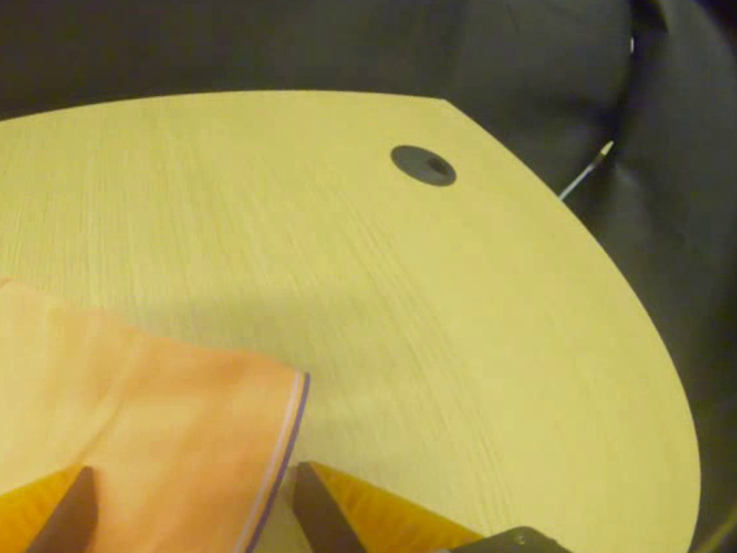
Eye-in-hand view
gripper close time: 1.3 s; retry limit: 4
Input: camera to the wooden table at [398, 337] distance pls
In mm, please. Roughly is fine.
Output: It's about 201mm away.
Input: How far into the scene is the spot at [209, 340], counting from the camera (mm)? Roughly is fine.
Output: Around 168mm.
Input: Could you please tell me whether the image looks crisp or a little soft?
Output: The image looks a little soft, with fine detail somewhat blurred.
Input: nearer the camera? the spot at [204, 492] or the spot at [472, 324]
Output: The spot at [204, 492], I think.
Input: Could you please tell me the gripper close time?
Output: The gripper close time is 1.3 s.
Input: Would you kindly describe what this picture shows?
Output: A gripper with orange-yellow fingers is above a light wooden tabletop, where a piece of orange fabric with a striped edge lies in front of a dark backdrop.
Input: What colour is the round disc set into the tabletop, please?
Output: Dark grey or black.
